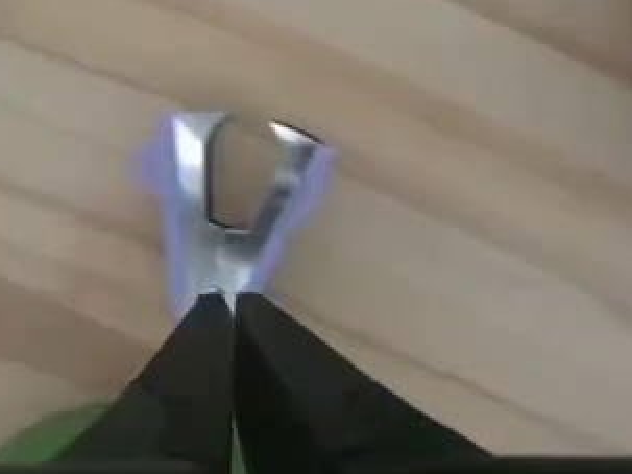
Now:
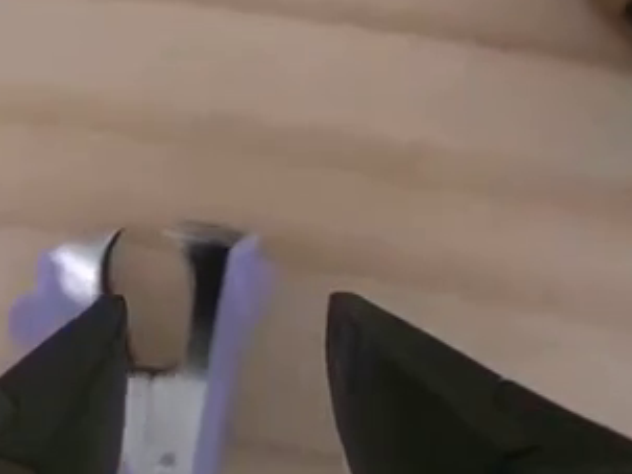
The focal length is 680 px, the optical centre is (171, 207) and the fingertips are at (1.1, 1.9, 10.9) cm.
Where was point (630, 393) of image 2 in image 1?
[565, 337]
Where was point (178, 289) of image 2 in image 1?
[264, 169]
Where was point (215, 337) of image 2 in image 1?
[281, 215]
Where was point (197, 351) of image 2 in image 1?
[264, 221]
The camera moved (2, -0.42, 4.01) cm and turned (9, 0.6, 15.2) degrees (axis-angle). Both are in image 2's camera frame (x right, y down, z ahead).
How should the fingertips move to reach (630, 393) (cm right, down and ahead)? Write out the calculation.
Match in image 1: (565, 337)
Lens distortion: small
Without the rotation = (565, 337) rotated by (-9, -0.6, -15.2) degrees = (603, 337)
Parallax in y = 337 - 393 = -56 px
Pixels from centre = 337 - 207 = 130 px
Depth = (focal length * move down - pixels from centre * move ahead) / parallax = (680 * (-0.42) - 130 * 4.01) / (-56) = (-285.6 - 521.3) / (-56) = -806.9 / (-56) = 14.4 cm
Right of the camera ≈ 9.9 cm
Down from the camera ≈ 4.0 cm
From the fingertips = (right, down, depth) - fingertips = (9.9, 4.0, 14.4) - (1.1, 1.9, 10.9) = (8.8, 2.1, 3.5) cm
Is that point where the fingertips would close? no
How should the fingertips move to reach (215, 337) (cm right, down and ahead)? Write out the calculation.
Match in image 1: (281, 215)
Lens distortion: small
Without the rotation = (281, 215) rotated by (-9, -0.6, -15.2) degrees = (287, 293)
Parallax in x = 287 - 215 = 72 px
Pixels from centre = 287 - 171 = 116 px
Depth = (focal length * move right - pixels from centre * move ahead) / parallax = (680 * 2 - 116 * 4.01) / 72 = (1360 - 465.16) / 72 = 894.84 / 72 = 12.4 cm
Right of the camera = (x - centre x) * depth / focal length = (215 - 171) * 12.4 / 680 = 0.8 cm
Down from the camera = (y - centre y) * depth / focal length = (337 - 207) * 12.4 / 680 = 2.4 cm
From the fingertips = (right, down, depth) - fingertips = (0.8, 2.4, 12.4) - (1.1, 1.9, 10.9) = (-0.3, 0.5, 1.5) cm
Is that point where the fingertips would close? maybe
